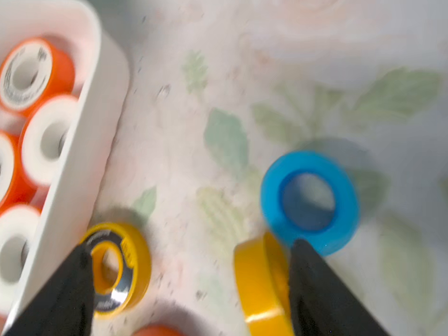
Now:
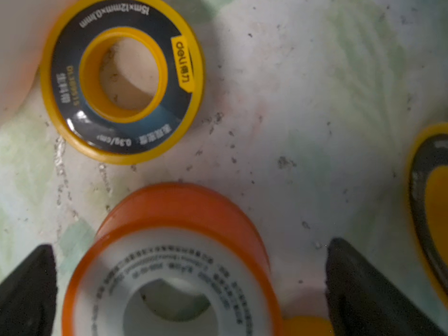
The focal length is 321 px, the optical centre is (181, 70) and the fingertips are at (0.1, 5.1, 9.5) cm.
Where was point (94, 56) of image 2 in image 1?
[93, 261]
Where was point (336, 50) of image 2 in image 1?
[206, 219]
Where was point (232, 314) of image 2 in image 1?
out of view
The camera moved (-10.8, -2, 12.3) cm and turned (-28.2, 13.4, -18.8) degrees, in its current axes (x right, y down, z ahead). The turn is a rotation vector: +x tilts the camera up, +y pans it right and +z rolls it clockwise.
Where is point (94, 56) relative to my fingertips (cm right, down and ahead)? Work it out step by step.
Match in image 1: (93, 261)
Lens distortion: small
Corrected for the turn = (93, 261) rotated by (28.2, -13.4, 18.8) degrees = (-9, 48)
Disparity in x = -9 − 94 = -103 px
Pixels from centre = -9 − 181 = -190 px
Depth = (focal length × move right − pixels from centre × move ahead) / disparity = (321 × (-10.8) − (-190) × 12.3) / (-103) = (-3466.8 − (-2337)) / (-103) = -1129.8 / (-103) = 11.0 cm
Right of the camera = (x − centre x) × depth / focal length = (94 − 181) × 11.0 / 321 = -3.0 cm
Down from the camera = (y − centre y) × depth / focal length = (56 − 70) × 11.0 / 321 = -0.5 cm
From the fingertips = (right, down, depth) − fingertips = (-3.0, -0.5, 11.0) − (0.1, 5.1, 9.5) = (-3.1, -5.6, 1.5) cm
Between the fingers? no
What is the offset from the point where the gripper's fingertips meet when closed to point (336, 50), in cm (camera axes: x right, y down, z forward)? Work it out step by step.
Match in image 1: (206, 219)
Lens distortion: small
Corrected for the turn = (206, 219) rotated by (28.2, -13.4, 18.8) degrees = (110, 43)
Disparity in x = 110 − 336 = -226 px
Pixels from centre = 110 − 181 = -71 px
Depth = (focal length × move right − pixels from centre × move ahead) / disparity = (321 × (-10.8) − (-71) × 12.3) / (-226) = (-3466.8 − (-873.3)) / (-226) = -2593.5 / (-226) = 11.5 cm
Right of the camera = (x − centre x) × depth / focal length = (336 − 181) × 11.5 / 321 = 5.6 cm
Down from the camera = (y − centre y) × depth / focal length = (50 − 70) × 11.5 / 321 = -0.7 cm
From the fingertips = (right, down, depth) − fingertips = (5.6, -0.7, 11.5) − (0.1, 5.1, 9.5) = (5.5, -5.8, 2.0) cm
Between the fingers? no
